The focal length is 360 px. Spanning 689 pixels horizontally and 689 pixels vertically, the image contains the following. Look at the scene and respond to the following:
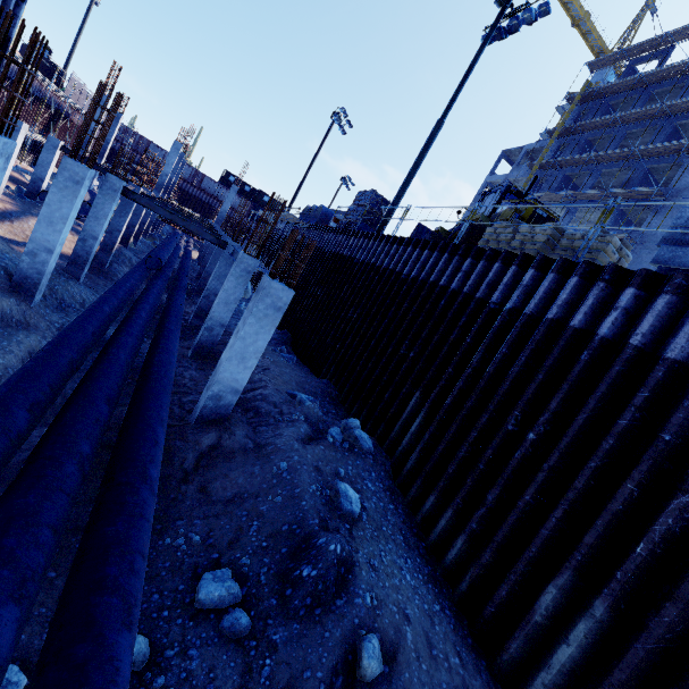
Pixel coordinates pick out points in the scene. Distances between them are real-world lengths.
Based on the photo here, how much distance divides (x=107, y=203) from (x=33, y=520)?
46.7 ft

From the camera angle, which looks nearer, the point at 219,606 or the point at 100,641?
the point at 100,641

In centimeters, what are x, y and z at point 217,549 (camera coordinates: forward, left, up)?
(555, 196, -315)

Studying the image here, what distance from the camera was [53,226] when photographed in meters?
9.70

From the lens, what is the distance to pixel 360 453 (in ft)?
27.5

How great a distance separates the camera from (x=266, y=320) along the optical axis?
7.52 metres

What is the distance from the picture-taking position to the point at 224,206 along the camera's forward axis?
33.3 m

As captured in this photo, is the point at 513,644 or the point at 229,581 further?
the point at 513,644

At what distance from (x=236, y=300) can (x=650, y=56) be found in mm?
49558

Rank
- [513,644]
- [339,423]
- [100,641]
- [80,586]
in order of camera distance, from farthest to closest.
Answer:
[339,423] → [513,644] → [80,586] → [100,641]

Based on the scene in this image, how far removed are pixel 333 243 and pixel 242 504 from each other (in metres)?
14.4

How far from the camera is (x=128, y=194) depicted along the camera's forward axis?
1437 centimetres

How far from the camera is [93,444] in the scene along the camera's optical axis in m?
4.85

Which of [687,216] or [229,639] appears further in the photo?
[687,216]

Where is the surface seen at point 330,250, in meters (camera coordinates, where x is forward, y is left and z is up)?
(18.25, 0.70, 4.74)

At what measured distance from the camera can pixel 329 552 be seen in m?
5.26

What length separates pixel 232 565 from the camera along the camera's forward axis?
5332 millimetres

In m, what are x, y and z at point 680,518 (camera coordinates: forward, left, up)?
(4.48, -4.08, -2.11)

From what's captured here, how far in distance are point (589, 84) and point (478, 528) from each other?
1974 inches

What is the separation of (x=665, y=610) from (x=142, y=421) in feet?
24.0

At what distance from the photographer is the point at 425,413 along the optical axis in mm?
8574

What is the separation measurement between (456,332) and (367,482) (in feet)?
13.3

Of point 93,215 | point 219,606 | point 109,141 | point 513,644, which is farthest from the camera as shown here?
point 109,141
